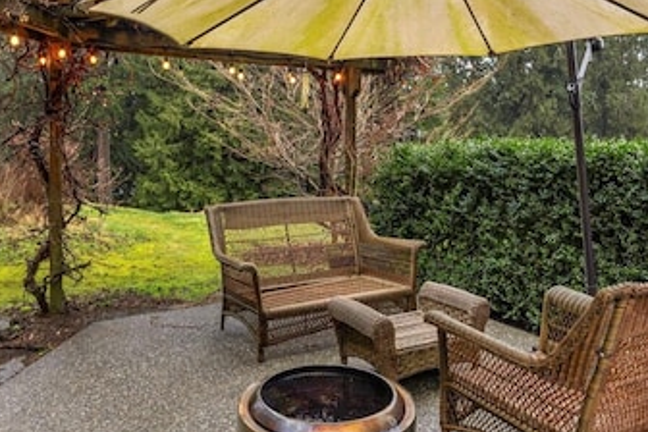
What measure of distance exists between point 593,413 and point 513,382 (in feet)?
1.30

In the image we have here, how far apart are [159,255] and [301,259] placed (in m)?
3.90

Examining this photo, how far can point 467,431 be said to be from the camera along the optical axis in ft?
9.10

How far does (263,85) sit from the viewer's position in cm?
883

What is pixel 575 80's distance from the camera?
328cm

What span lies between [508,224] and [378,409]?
9.27ft

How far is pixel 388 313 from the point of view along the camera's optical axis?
4.34 meters

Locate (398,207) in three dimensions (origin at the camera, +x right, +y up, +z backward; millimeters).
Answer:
(659, 94, -5729)

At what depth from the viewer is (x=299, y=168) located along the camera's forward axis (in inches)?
328

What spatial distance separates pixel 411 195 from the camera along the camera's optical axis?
559cm

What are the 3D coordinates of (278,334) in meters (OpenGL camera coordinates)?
(-0.30, -0.75, -4.09)

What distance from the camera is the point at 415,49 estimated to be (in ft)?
11.1

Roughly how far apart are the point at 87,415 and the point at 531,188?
330 centimetres

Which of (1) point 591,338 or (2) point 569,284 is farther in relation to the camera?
(2) point 569,284

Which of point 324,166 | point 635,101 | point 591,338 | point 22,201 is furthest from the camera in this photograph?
point 635,101

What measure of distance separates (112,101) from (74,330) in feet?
34.8

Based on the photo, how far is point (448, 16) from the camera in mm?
3167

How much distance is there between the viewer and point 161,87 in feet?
48.5

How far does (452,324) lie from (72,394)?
219cm

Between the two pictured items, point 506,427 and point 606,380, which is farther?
point 506,427

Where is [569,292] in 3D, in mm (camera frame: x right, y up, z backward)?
(1122, -339, -3004)

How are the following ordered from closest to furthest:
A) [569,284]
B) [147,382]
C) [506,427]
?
[506,427] → [147,382] → [569,284]

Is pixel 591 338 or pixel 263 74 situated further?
pixel 263 74
